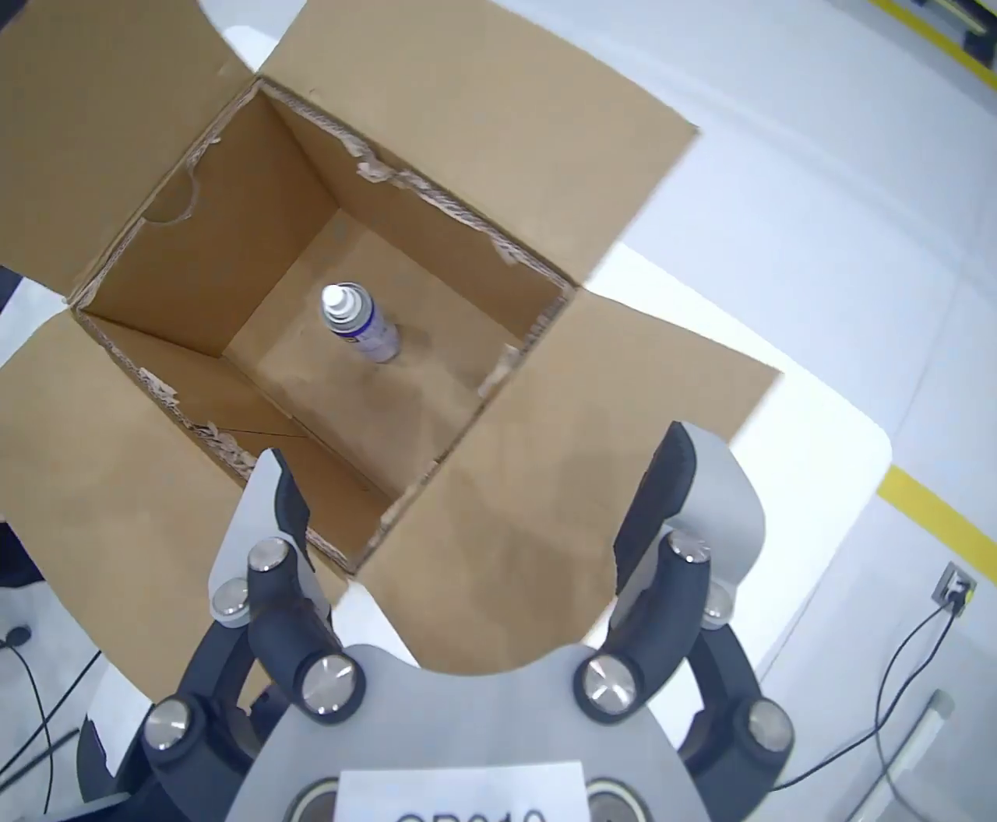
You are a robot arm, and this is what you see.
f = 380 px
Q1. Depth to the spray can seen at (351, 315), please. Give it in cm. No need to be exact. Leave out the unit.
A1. 30

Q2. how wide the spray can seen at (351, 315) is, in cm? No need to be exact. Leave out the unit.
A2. 4

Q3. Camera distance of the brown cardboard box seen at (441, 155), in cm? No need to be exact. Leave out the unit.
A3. 26

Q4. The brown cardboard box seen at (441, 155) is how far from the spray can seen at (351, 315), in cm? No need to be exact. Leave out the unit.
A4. 14

